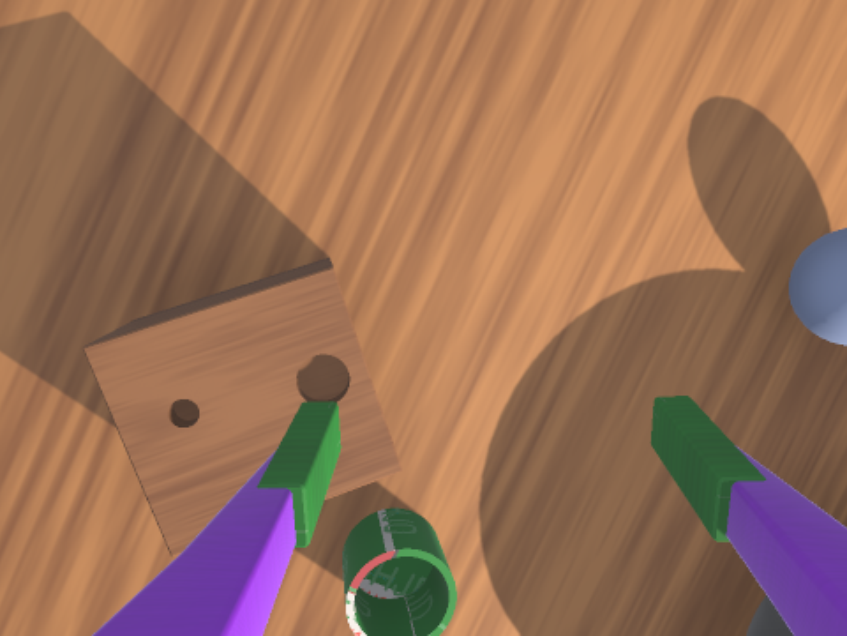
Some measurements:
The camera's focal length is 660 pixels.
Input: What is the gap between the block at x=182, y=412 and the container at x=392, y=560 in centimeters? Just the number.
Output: 3.1
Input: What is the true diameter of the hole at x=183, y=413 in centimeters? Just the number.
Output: 0.8
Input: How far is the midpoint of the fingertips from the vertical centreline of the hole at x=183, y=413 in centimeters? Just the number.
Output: 7.2
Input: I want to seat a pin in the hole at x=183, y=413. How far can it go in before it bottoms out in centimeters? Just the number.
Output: 0.7
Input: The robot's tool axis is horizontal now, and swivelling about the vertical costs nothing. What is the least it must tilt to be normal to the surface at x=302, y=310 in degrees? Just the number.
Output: 90
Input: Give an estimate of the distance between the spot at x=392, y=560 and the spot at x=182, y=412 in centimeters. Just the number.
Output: 10.1
